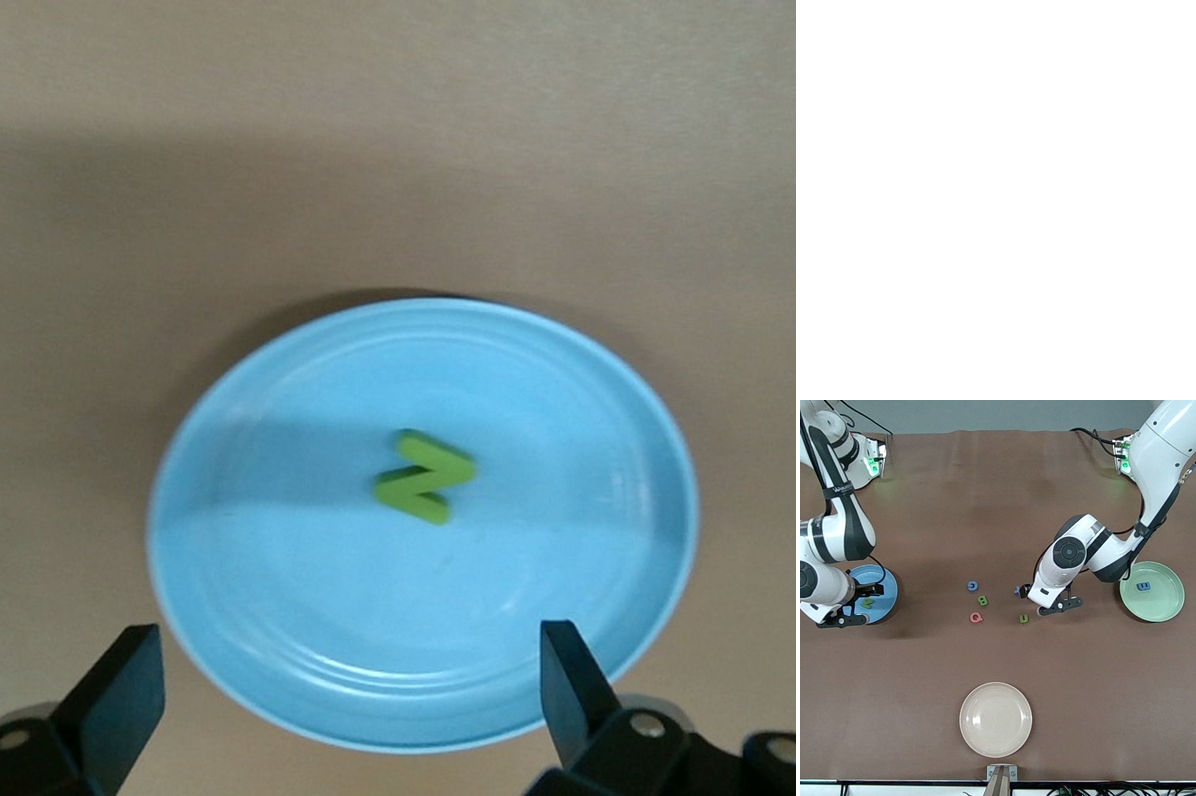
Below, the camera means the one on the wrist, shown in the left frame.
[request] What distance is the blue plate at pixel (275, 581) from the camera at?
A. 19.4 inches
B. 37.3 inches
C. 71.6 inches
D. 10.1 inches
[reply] D. 10.1 inches
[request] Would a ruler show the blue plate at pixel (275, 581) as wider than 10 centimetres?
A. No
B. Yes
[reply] B. Yes
